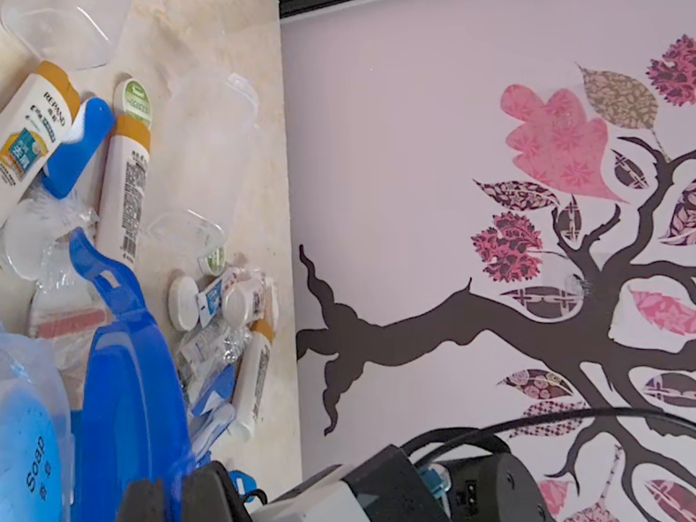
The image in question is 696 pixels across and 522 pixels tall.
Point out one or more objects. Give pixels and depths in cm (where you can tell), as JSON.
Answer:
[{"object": "blue clip lid", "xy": [127, 397]}, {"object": "blue soap disc", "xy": [18, 483], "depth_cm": 12.5}]

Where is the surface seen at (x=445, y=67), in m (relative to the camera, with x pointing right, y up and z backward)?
(0.135, 0.269, -0.929)

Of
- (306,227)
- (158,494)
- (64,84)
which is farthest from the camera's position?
(306,227)

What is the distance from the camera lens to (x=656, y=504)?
851mm

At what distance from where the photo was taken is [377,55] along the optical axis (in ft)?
3.116

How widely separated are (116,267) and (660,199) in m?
0.836

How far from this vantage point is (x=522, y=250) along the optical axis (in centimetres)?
89.3

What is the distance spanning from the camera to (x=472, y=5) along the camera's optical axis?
927 mm

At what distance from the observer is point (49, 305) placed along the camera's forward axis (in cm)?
33.9

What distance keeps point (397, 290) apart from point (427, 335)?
0.068 m

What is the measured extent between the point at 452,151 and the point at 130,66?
557 mm

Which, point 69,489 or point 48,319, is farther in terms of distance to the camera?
point 48,319

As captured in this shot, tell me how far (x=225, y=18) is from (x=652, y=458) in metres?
0.691

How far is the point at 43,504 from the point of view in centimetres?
13.4

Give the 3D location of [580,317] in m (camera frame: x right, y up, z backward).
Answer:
(0.268, -0.058, -0.876)

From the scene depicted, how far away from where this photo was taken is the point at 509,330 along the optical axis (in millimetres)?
890

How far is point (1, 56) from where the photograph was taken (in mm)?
306

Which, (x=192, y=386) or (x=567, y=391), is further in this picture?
(x=567, y=391)
